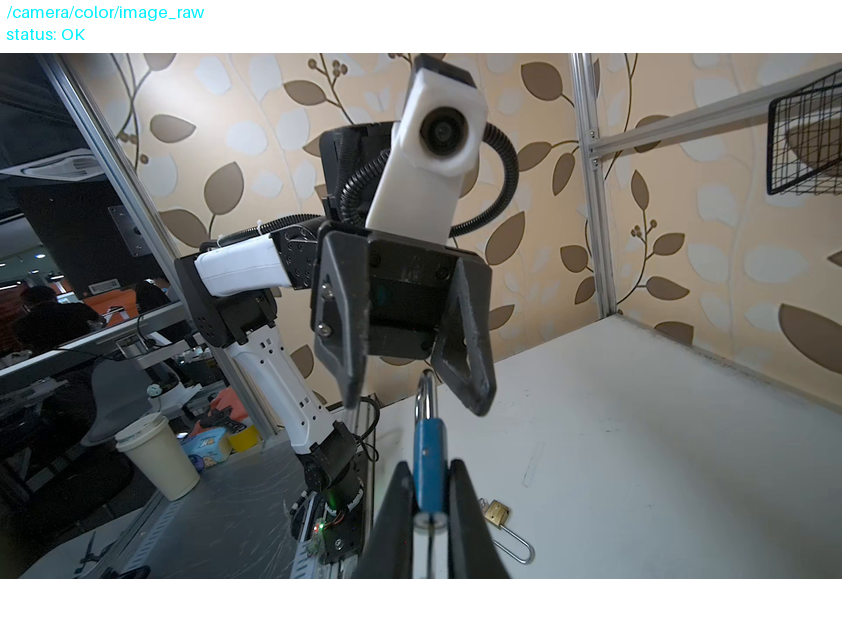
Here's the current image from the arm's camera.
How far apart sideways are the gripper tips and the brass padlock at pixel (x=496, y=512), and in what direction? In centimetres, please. right 9.8
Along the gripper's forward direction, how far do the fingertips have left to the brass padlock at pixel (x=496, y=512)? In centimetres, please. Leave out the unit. 20.0
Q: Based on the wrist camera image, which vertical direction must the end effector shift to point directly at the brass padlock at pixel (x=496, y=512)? down
